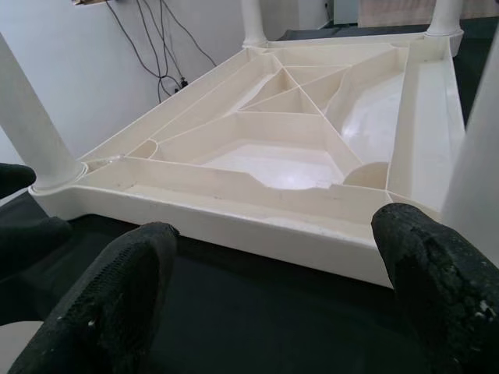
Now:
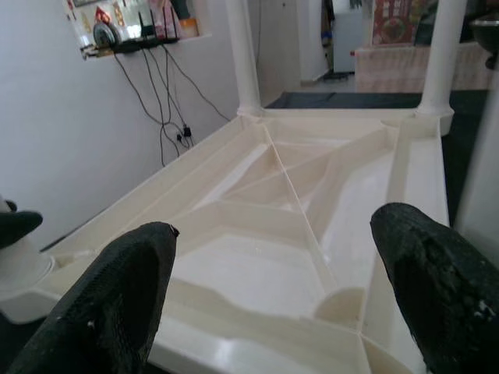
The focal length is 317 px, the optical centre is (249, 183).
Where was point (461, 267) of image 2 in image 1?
on the gripper
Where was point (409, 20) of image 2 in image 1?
out of view
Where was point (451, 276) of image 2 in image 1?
on the gripper
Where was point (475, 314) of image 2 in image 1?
on the gripper
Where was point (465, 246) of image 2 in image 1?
on the gripper
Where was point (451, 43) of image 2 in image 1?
out of view
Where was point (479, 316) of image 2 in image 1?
on the gripper
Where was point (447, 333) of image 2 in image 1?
on the gripper
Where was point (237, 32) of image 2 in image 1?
out of view
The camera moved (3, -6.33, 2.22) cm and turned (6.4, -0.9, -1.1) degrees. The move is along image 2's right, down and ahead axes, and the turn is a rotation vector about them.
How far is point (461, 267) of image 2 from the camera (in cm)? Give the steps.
In image 1: it moves with the camera, so can't triangulate
Depth: about 6.3 cm
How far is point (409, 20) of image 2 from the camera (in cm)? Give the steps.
In image 1: out of view, so can't triangulate
Depth: about 112.5 cm
